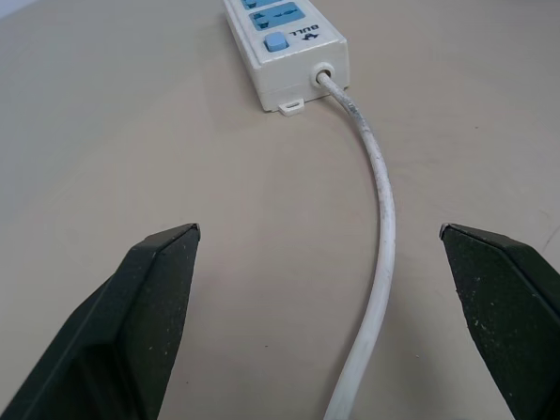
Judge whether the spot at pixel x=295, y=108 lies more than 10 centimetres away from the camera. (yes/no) yes
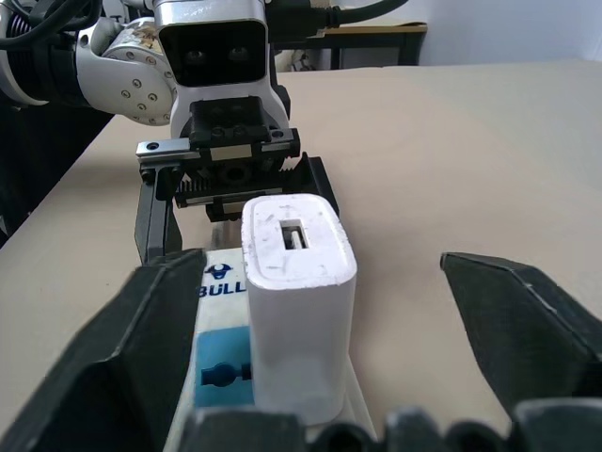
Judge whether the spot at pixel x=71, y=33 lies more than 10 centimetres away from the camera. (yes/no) yes
